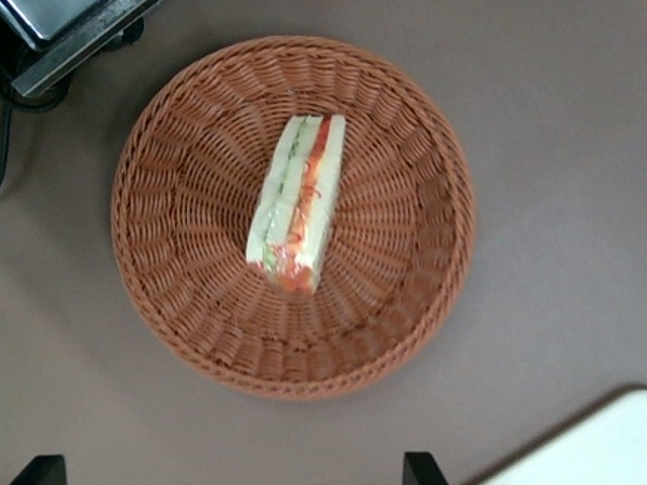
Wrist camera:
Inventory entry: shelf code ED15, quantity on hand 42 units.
Input: Please compare the tray at pixel (632,473) and the sandwich at pixel (299,200) and say which is nearer to the camera. Use a full sentence.
Output: Of the two, the tray at pixel (632,473) and the sandwich at pixel (299,200), the one nearest the camera is the sandwich.
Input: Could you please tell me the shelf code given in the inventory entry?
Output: ED15
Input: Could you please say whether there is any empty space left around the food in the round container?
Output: Yes, there is plenty of empty space around it.
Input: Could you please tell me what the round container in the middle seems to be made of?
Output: Woven wicker or rattan-like strands
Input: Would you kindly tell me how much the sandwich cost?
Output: Can't tell from the photo
Input: Could you work out the distance between the sandwich at pixel (299,200) and the basket at pixel (189,282)? Use a full sentence.
Output: The distance from the sandwich at pixel (299,200) to the basket at pixel (189,282) is 158mm.
